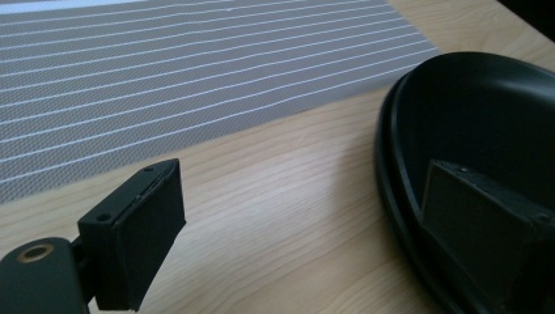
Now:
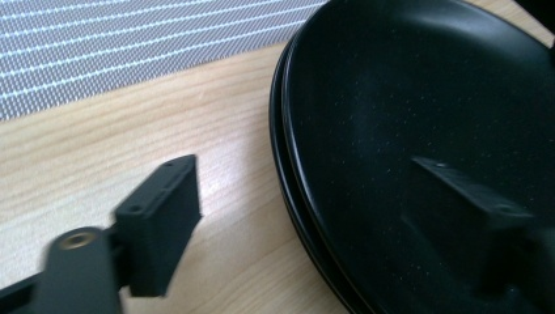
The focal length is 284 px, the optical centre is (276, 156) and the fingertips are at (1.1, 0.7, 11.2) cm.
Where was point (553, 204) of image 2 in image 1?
out of view
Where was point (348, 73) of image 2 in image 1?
[428, 124]
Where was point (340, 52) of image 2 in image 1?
[422, 107]
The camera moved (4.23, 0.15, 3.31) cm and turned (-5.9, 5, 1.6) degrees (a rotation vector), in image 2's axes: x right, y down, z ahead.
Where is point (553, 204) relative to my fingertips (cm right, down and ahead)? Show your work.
Match in image 1: out of view, so can't triangulate
Depth: about 15.9 cm
Right of the camera = (x - centre x) * depth / focal length = (553 - 276) * 15.9 / 284 = 15.5 cm
Down from the camera = (y - centre y) * depth / focal length = (204 - 156) * 15.9 / 284 = 2.7 cm
From the fingertips = (right, down, depth) - fingertips = (15.5, 2.7, 15.9) - (1.1, 0.7, 11.2) = (14.4, 2.0, 4.7) cm
If I closed now, would that point be between the fingertips? no
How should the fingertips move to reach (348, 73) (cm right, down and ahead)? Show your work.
Match in image 1: (428, 124)
Lens distortion: small
Corrected for the turn = (428, 124) rotated by (5.9, -5, -1.6) degrees = (398, 92)
Disparity in x = 398 - 348 = 50 px
Pixels from centre = 398 - 276 = 122 px
Depth = (focal length * move right - pixels from centre * move ahead) / disparity = (284 * 4.23 - 122 * 3.31) / 50 = (1201.32 - 403.82) / 50 = 797.5 / 50 = 15.9 cm
Right of the camera = (x - centre x) * depth / focal length = (348 - 276) * 15.9 / 284 = 4.0 cm
Down from the camera = (y - centre y) * depth / focal length = (73 - 156) * 15.9 / 284 = -4.6 cm
From the fingertips = (right, down, depth) - fingertips = (4.0, -4.6, 15.9) - (1.1, 0.7, 11.2) = (2.9, -5.3, 4.7) cm
If I closed now, would that point be between the fingertips? no
